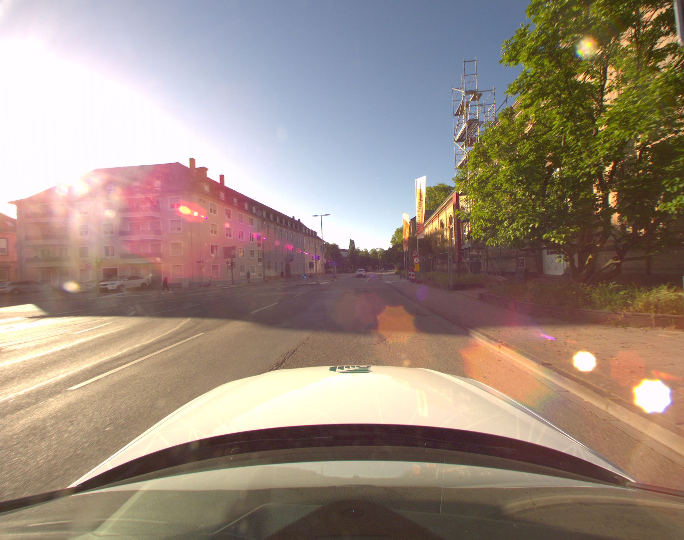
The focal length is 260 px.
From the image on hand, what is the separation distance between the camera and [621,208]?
5.67 metres

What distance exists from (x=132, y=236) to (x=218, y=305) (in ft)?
85.4

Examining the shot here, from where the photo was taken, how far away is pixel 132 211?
29.5m

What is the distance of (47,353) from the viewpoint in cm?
510

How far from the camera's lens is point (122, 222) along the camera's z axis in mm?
30900

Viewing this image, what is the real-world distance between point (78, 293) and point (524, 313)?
3970cm

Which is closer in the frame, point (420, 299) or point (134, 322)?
point (134, 322)

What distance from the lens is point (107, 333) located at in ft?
22.4

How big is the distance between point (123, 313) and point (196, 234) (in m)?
22.3

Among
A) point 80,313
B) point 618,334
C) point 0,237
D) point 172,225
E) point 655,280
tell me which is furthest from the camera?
point 0,237

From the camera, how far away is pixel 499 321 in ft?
21.1

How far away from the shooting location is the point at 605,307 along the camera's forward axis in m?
5.65

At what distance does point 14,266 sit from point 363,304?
177 feet

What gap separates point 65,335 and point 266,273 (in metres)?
41.5

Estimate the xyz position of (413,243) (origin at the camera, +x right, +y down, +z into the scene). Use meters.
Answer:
(7.37, -2.69, 28.18)

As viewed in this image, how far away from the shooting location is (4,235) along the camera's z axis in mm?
35338

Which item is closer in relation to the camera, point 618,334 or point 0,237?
point 618,334

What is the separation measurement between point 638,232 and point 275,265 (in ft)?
163

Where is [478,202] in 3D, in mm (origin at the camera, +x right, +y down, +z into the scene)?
(4112, -2042, 8009)

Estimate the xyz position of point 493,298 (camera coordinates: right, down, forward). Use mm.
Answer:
(5282, 1068, 9206)

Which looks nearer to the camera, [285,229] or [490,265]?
[490,265]

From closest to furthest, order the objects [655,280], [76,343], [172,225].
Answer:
[76,343] < [655,280] < [172,225]

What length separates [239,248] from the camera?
128ft
